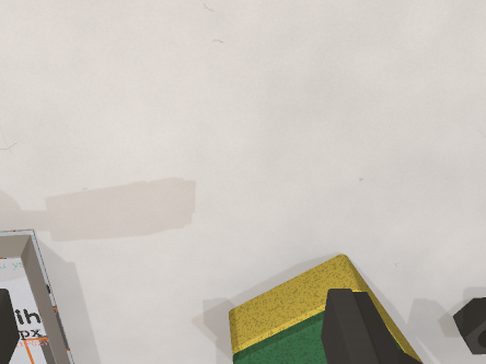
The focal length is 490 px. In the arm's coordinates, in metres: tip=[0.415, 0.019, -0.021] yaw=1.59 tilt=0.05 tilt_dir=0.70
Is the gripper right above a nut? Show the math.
Nut: pixel (485, 317)
Spot straight below the gripper: (176, 169)
Gap right in the image ≈ 0.146 m
Gap up in the image ≈ -0.077 m
Image right, in the arm's axes = (cos(yaw), sin(yaw)) = (cos(1.59), sin(1.59)) = (-0.019, 1.000)
Image up, in the arm's axes = (-sin(yaw), cos(yaw)) = (-1.000, -0.019)
Move = gap right × image right + gap up × image up = 0.146 × (-0.019, 1.000) + (-0.077) × (-1.000, -0.019) = (0.074, 0.147) m
Goal = tip + move = (0.415, 0.019) + (0.074, 0.147) = (0.489, 0.166) m
Distance to move = √(0.074² + 0.147²) = 0.165 m
Lined up (within 0.02 m)? 0.165 ≥ 0.02, so no
